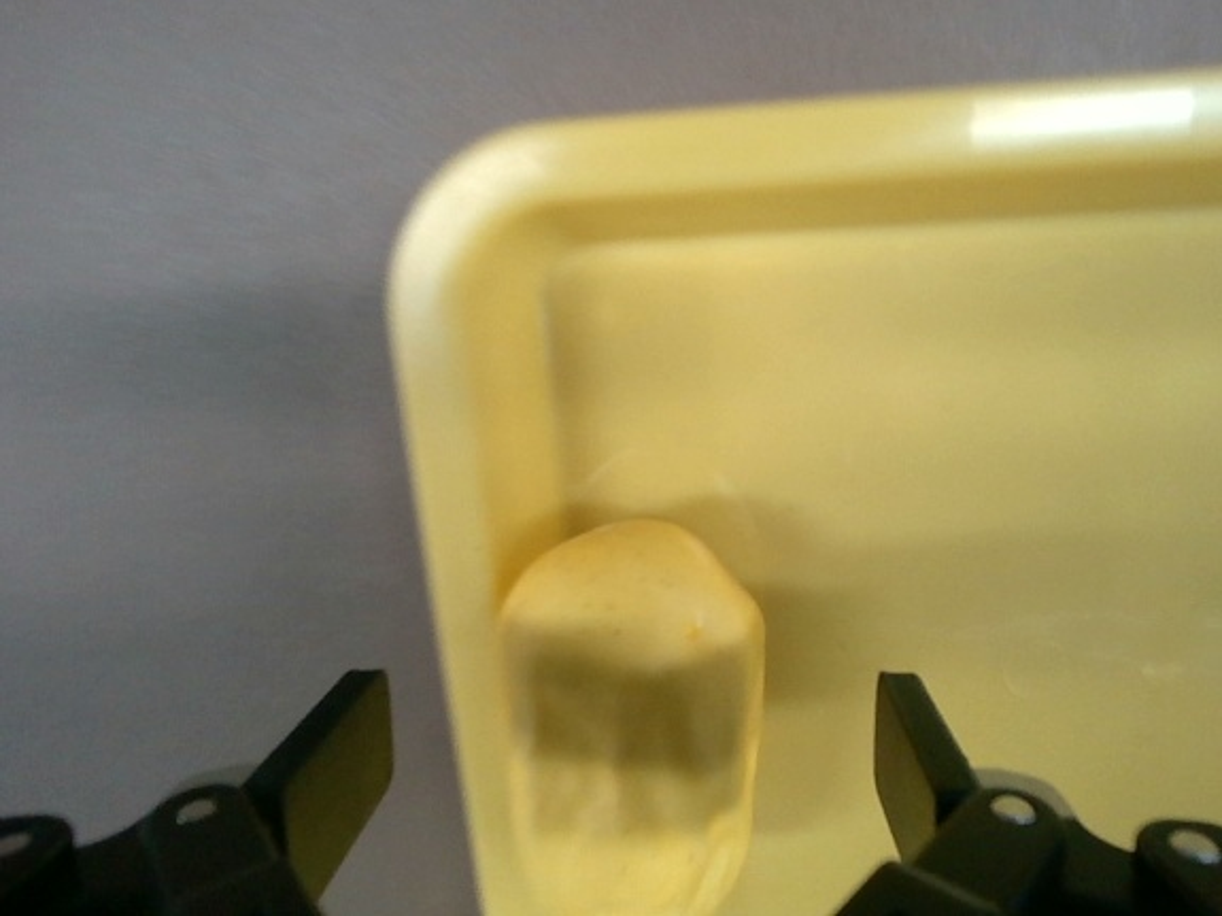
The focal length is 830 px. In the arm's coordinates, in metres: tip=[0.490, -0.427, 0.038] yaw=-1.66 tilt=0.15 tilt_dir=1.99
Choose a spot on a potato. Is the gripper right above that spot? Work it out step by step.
Potato: pixel (632, 713)
Going straight down, the gripper lands at: (648, 690)
Error right in the picture ≈ -0.004 m
Error up in the picture ≈ -0.005 m
Picture right, in the arm's axes = (cos(yaw), sin(yaw)) = (cos(-1.66), sin(-1.66)) = (-0.089, -0.996)
Picture up, in the arm's axes = (-sin(yaw), cos(yaw)) = (0.996, -0.089)
Move = error right * picture right + error up * picture up = -0.004 * (-0.089, -0.996) + (-0.005) * (0.996, -0.089) = (-0.005, 0.004) m
New position = tip + move = (0.490, -0.427) + (-0.005, 0.004) = (0.485, -0.423) m
Distance to move = sqrt((-0.005)^2 + 0.004^2) = 0.006 m
Lined up (within 0.02 m)? 0.006 < 0.02, so yes
